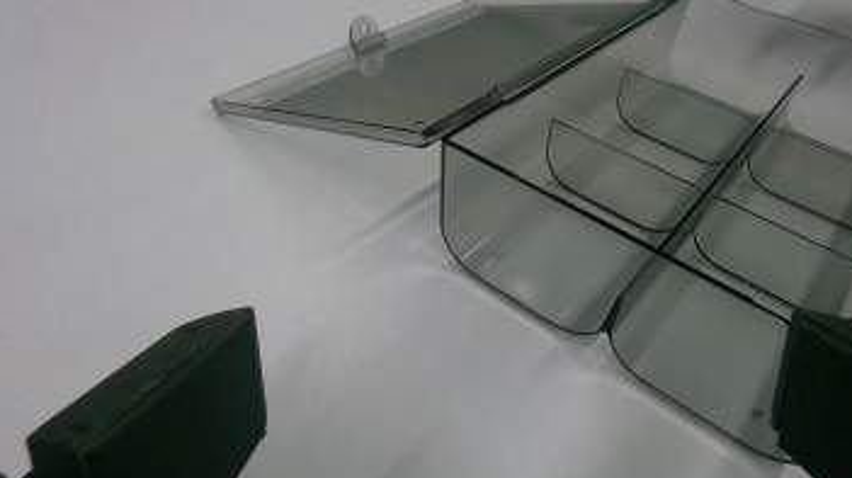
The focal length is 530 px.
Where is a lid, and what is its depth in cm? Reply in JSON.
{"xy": [375, 78], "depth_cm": 25.2}
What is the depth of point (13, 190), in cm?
18.4
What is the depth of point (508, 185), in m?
0.137
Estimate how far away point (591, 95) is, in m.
0.212
